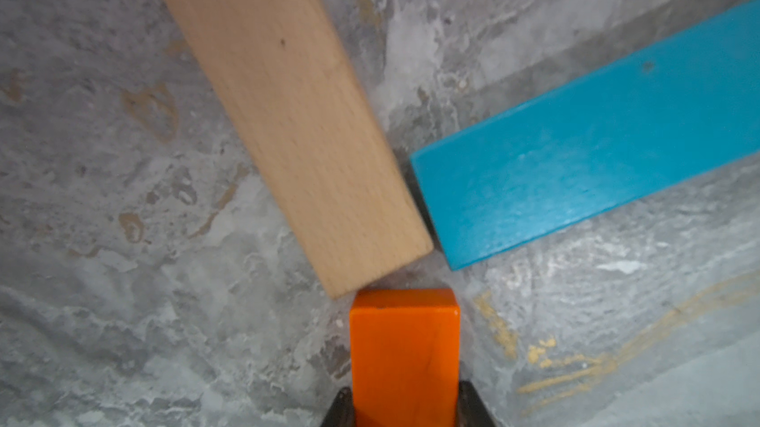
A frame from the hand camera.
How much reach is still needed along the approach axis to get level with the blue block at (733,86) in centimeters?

Around 0.6 centimeters.

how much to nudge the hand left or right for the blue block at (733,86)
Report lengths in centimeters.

Right 6.8 centimeters.

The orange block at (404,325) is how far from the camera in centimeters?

Around 7.8 centimeters.

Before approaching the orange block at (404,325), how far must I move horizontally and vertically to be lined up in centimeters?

Left 0.0 centimeters; up 3.1 centimeters.

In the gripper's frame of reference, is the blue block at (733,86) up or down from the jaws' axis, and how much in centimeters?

Up 8.4 centimeters.

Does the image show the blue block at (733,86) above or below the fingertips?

Above.

